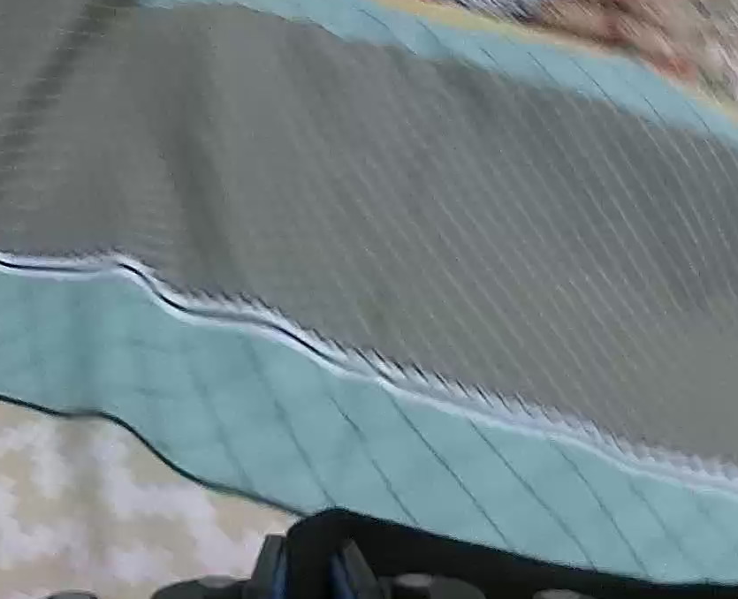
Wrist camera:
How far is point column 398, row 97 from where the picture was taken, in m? about 0.411 meters
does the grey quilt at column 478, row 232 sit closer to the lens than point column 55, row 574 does no
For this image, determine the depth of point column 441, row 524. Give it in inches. about 9.2 inches
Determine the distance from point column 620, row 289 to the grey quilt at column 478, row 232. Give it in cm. about 8.9 centimeters
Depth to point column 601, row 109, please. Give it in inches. about 16.1 inches
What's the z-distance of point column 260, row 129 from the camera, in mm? about 384 millimeters
